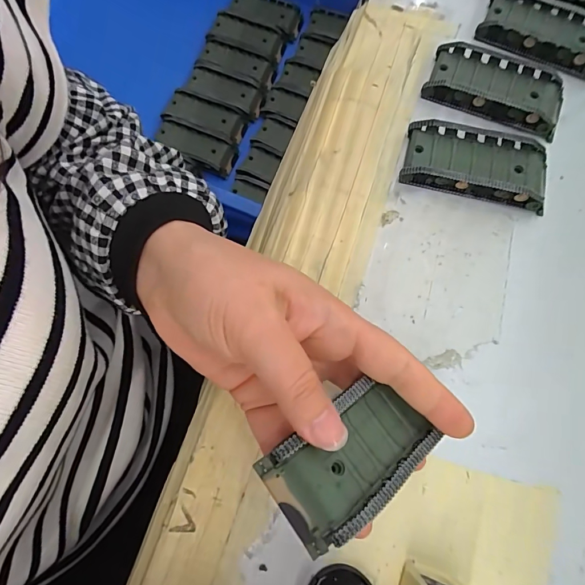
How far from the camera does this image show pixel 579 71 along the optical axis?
0.968 feet

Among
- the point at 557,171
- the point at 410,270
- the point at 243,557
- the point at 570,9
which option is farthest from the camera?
the point at 570,9

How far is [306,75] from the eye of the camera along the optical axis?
0.491m

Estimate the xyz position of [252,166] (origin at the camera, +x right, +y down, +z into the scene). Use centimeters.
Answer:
(-4.7, -14.8, 45.9)

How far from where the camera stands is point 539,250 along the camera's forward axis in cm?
26.1

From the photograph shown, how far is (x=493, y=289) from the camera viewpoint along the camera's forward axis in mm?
251

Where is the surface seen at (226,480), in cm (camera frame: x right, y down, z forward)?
(-3.6, 10.2, 21.2)

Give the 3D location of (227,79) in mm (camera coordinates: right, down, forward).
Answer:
(-81, -266, 486)

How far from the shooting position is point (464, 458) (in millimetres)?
220

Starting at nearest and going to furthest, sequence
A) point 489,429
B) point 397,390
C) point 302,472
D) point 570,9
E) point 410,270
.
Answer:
point 302,472 < point 397,390 < point 489,429 < point 410,270 < point 570,9

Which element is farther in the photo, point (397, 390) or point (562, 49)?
point (562, 49)

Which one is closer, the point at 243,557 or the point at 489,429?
the point at 243,557

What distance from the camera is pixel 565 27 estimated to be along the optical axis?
0.301 meters

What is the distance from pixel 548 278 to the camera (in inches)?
10.11

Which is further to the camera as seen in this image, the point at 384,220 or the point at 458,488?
the point at 384,220

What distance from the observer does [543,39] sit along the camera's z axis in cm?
29.4

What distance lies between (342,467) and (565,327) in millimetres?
178

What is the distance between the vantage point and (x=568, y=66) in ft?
0.975

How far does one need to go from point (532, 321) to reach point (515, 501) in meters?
0.104

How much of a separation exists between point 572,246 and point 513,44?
0.164m

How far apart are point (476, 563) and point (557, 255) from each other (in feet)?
0.627

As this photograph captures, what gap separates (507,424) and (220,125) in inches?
16.55

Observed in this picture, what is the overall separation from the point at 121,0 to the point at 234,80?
35.1 centimetres
